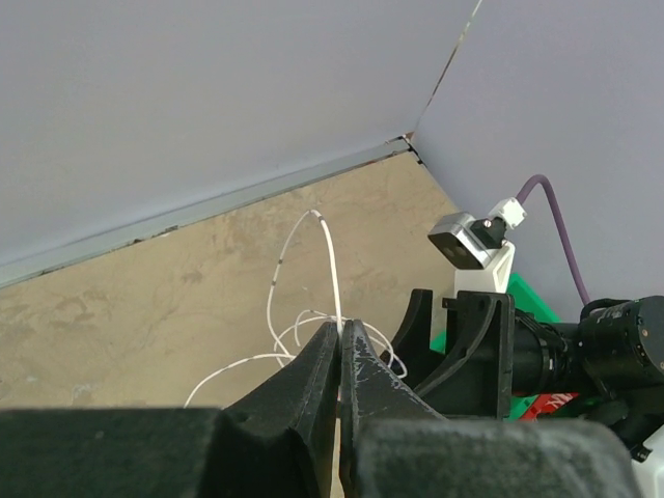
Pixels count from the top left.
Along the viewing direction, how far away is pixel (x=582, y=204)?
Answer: 56.3 centimeters.
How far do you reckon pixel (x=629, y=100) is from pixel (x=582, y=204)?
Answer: 14.2 centimeters.
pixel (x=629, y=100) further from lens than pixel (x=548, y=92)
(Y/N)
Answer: N.
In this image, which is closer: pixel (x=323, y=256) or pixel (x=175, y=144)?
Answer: Pixel (x=175, y=144).
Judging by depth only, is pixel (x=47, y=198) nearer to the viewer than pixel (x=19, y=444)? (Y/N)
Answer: N.
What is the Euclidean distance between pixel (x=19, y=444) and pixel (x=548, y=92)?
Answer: 63.5 centimeters.
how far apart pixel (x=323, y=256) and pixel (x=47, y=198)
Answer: 31.5 centimeters.
